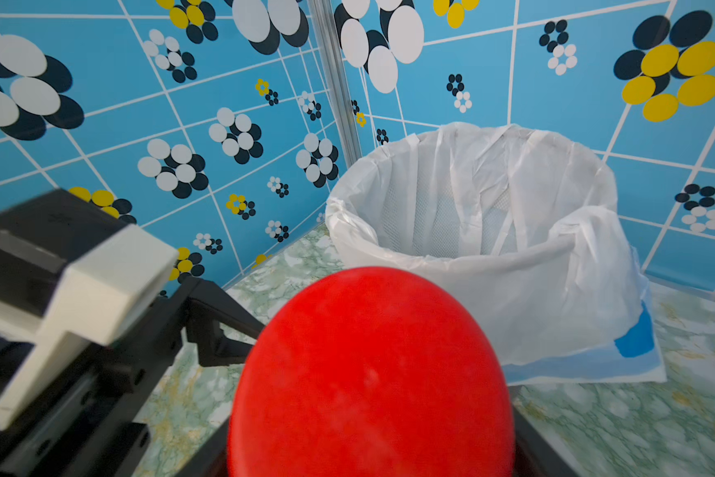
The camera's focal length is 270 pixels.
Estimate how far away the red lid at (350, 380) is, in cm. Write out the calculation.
Physical size ~ 6.5 cm
Edge pixels: (240, 380), (504, 380)
Apparent size = 504 - 240 = 264 px
Depth = focal length * physical size / apparent size = 270 * 6.5 / 264 = 6.6 cm
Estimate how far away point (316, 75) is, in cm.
69.6
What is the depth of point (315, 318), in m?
0.07
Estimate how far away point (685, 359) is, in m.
0.35
